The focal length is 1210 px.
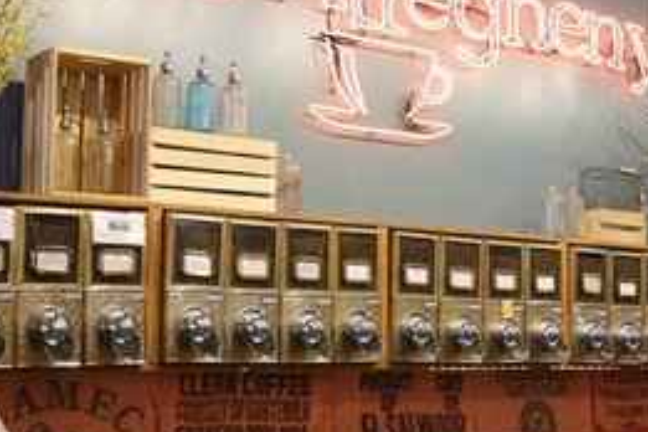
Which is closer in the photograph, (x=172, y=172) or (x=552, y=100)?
(x=172, y=172)

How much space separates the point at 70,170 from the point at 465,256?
160 centimetres

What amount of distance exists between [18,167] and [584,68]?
2.95 m

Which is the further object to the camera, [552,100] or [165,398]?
[552,100]

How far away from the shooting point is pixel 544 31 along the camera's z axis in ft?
19.3

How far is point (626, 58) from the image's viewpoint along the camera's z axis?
623 cm

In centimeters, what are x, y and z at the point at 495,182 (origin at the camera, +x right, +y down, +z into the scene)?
(81, -16, 566)

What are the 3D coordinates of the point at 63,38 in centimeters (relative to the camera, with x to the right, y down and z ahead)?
(-94, -64, 459)

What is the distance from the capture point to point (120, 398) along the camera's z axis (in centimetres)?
446

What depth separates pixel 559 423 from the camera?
219 inches

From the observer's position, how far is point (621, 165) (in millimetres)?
6144

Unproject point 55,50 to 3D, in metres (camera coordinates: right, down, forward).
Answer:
(-0.88, -0.54, 4.17)

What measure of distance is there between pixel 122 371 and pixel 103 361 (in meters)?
0.44

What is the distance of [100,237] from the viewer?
4059mm

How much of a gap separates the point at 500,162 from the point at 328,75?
3.32ft

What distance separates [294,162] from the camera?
498 cm

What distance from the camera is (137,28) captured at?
4746 mm

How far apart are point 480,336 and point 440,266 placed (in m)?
0.34

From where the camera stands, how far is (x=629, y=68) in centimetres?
624

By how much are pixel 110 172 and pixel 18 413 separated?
0.89 m
